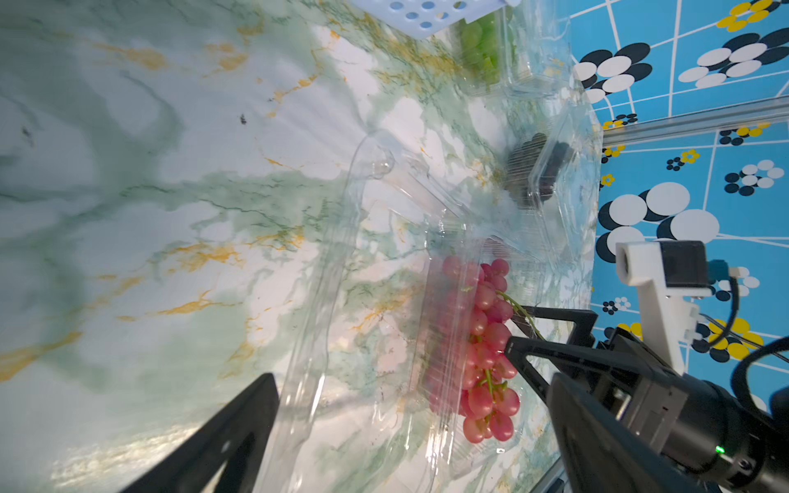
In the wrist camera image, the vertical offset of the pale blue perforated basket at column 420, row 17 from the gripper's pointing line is 0.127 m up.
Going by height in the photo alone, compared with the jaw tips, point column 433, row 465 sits lower.
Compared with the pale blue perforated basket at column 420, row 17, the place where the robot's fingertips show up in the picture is lower.
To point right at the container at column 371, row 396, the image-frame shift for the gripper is down.
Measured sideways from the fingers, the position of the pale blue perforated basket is 0.009 m right.
